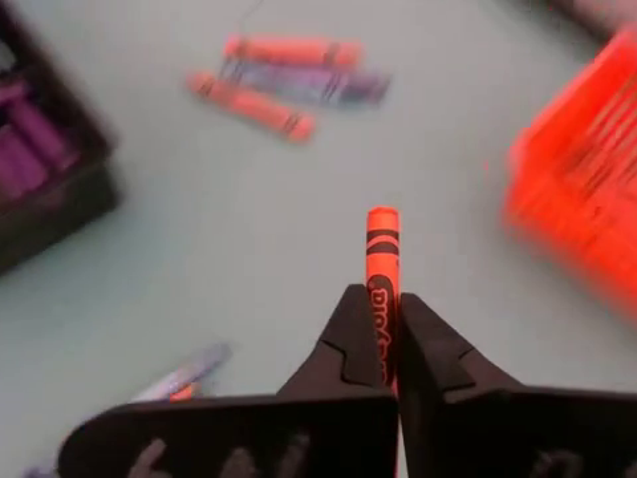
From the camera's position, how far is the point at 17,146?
249 mm

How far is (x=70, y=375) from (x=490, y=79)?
292 mm

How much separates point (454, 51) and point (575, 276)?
17.1 cm

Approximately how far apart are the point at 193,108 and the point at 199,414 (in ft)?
0.847

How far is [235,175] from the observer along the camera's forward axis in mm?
246

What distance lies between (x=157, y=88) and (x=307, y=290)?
16.3 cm

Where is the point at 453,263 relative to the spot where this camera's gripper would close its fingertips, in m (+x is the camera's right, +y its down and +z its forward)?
(0.053, -0.007, 0.113)

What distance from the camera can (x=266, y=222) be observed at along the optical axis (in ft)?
0.765

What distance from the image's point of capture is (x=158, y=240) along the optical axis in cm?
22.9

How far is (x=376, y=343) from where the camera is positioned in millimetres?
76

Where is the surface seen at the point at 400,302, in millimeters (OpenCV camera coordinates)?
(19, 14, 98)

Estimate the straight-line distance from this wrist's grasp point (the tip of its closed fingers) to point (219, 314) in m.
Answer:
0.124

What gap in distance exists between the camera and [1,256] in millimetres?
211

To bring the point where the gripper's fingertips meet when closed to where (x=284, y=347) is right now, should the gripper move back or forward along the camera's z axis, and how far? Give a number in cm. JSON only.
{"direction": "forward", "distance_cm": 9.6}

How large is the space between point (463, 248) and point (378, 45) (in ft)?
0.513

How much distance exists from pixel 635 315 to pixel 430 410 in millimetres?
201

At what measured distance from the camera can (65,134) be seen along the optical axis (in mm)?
245

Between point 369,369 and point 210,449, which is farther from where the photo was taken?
point 369,369

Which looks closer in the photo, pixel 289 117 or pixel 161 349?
pixel 161 349

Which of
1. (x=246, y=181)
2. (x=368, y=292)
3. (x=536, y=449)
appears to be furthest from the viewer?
(x=246, y=181)

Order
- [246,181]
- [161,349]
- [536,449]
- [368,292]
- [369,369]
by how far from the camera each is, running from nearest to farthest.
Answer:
[536,449]
[369,369]
[368,292]
[161,349]
[246,181]

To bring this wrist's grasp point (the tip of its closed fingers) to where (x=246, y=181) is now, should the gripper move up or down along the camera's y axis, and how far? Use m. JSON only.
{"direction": "up", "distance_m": 0.052}

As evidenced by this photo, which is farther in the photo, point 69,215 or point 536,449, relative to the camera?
point 69,215

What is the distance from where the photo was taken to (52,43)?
0.290 metres

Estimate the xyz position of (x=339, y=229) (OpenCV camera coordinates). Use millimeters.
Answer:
(12, -5, 231)

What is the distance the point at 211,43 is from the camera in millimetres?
291

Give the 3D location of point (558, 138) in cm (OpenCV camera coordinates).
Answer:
(13.1, -5.5, 22.5)
